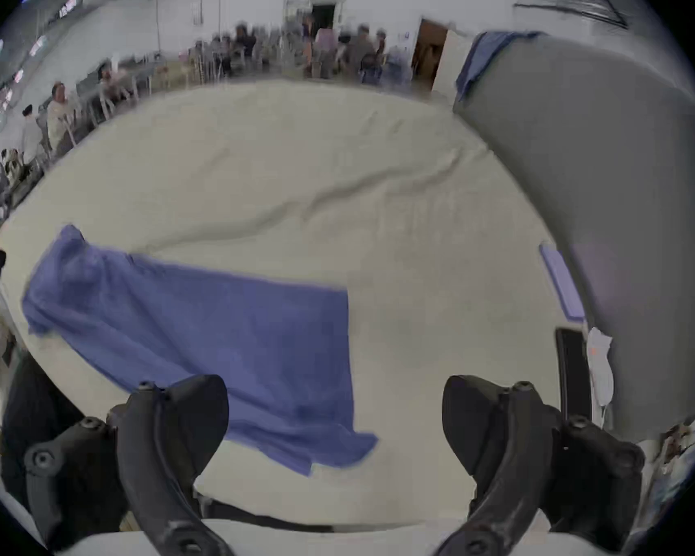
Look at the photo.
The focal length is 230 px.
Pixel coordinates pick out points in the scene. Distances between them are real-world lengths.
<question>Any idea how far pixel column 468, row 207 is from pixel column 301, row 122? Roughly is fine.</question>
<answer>47 centimeters.</answer>
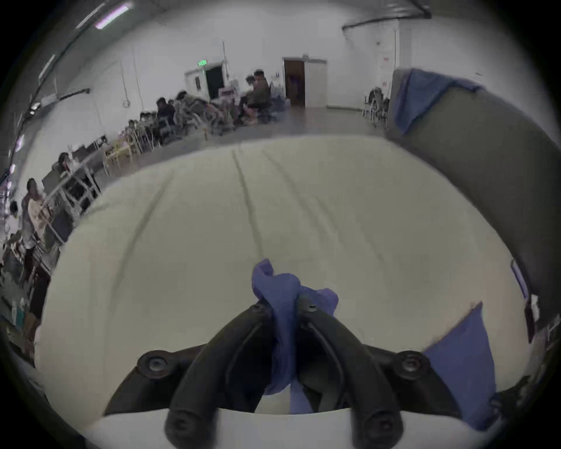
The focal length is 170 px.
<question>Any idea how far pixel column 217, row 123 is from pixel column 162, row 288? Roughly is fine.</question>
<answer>365 centimeters.</answer>
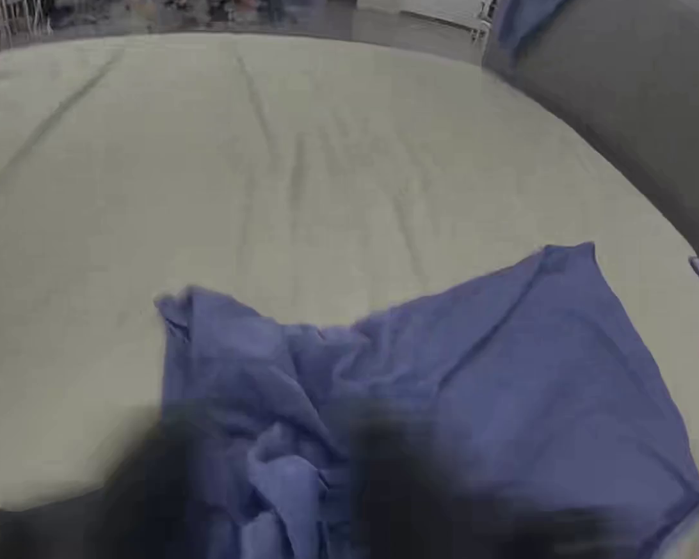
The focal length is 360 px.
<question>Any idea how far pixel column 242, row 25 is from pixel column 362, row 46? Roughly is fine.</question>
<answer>307 centimeters.</answer>
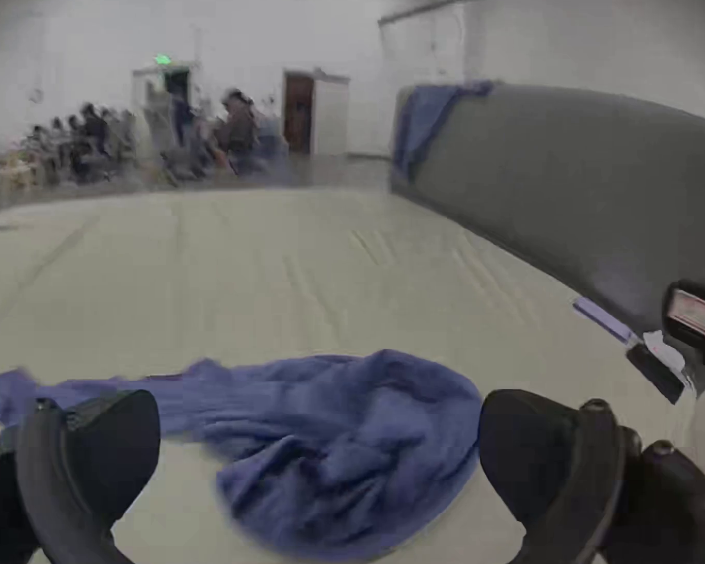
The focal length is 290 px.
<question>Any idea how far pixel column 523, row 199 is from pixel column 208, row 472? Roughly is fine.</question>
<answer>92 centimeters.</answer>
